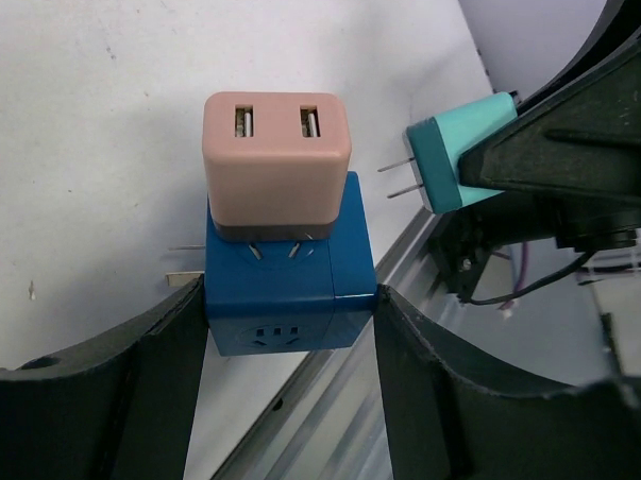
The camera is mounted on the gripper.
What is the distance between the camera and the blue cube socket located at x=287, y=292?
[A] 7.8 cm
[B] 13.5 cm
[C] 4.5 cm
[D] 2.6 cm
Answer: B
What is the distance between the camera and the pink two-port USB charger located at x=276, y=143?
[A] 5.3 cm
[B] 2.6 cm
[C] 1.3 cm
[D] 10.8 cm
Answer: D
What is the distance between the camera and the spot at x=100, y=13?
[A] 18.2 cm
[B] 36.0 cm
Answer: A
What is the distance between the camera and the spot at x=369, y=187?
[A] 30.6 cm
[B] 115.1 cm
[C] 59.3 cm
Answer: A
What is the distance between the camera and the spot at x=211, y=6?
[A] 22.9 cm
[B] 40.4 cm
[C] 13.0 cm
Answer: A
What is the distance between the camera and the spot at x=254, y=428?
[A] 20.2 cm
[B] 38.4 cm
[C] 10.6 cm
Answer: A
